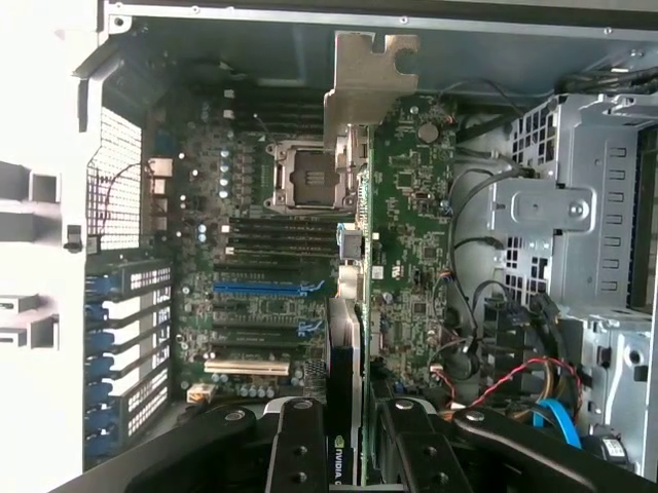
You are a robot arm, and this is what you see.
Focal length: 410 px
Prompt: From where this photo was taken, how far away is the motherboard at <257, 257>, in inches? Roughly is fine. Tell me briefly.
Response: The distance between the lens and the motherboard at <257, 257> is 16 inches.

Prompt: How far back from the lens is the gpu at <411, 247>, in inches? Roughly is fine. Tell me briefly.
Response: The estimated depth of the gpu at <411, 247> from the camera is 17 inches.

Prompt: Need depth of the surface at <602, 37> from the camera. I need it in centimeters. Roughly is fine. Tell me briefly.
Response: The z-distance from the camera to the surface at <602, 37> is 27 centimeters.

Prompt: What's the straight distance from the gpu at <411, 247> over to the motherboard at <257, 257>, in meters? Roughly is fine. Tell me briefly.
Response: distance from the gpu at <411, 247> to the motherboard at <257, 257> is roughly 0.16 meters

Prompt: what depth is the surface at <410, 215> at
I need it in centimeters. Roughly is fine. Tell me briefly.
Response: Looking through the camera, the surface at <410, 215> is about 42 centimeters away.

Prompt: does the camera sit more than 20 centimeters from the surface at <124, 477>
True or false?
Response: False

